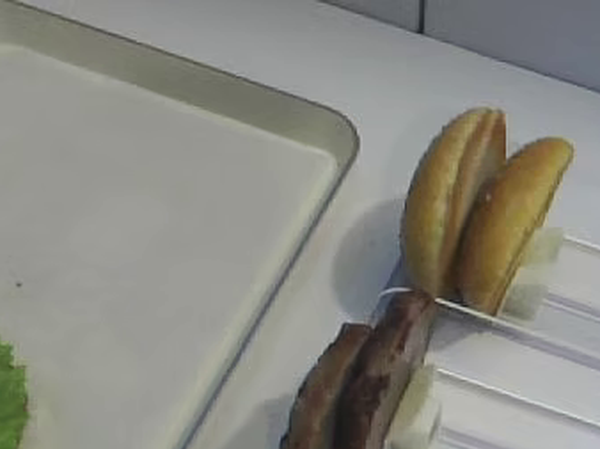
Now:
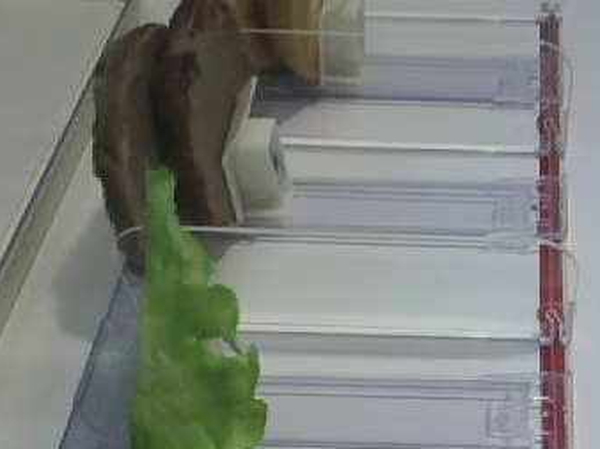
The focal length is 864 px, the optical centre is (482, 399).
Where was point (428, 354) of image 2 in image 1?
out of view
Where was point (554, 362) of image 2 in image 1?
out of view
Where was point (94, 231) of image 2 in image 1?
[254, 431]
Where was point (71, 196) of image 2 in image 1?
[242, 383]
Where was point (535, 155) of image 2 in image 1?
out of view
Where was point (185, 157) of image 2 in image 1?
out of view
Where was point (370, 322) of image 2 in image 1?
out of view
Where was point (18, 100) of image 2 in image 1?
[216, 256]
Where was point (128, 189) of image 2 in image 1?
out of view
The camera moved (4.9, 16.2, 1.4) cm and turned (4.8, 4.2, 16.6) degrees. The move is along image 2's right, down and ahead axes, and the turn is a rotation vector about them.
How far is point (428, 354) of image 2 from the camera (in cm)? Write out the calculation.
In image 1: out of view, so can't triangulate
Estimated depth ≈ 35.7 cm
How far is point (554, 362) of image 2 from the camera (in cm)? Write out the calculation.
In image 1: out of view, so can't triangulate
Estimated depth ≈ 35.5 cm
